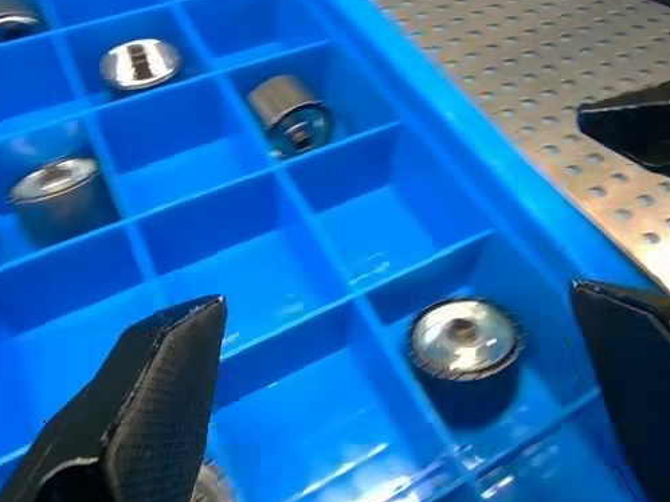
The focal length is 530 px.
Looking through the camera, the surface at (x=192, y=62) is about 23 cm away.
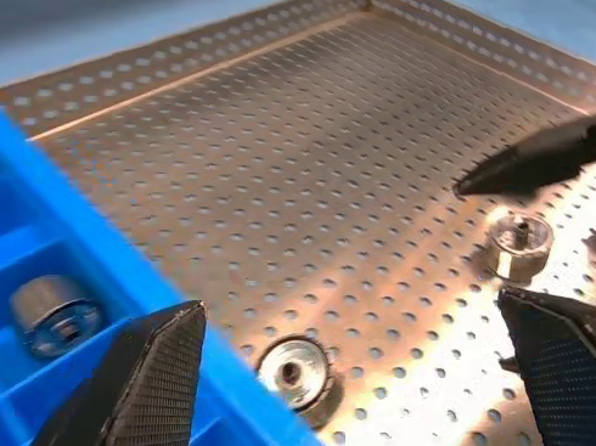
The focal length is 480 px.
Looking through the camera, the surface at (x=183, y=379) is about 9 cm away.
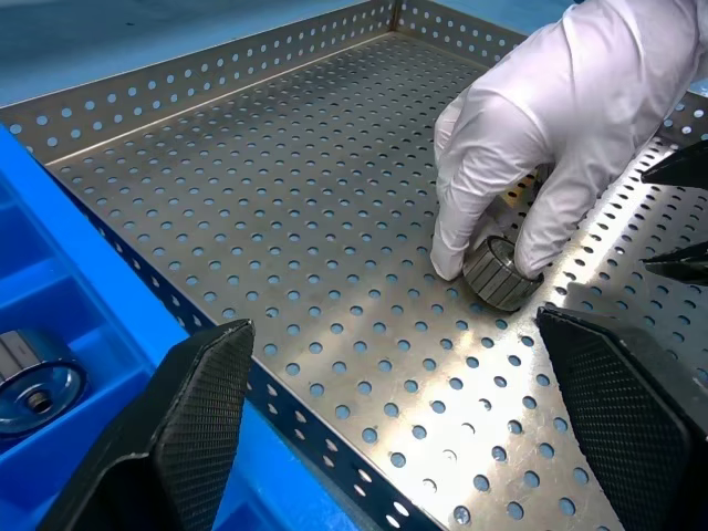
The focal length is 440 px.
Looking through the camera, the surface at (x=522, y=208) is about 34 cm away.
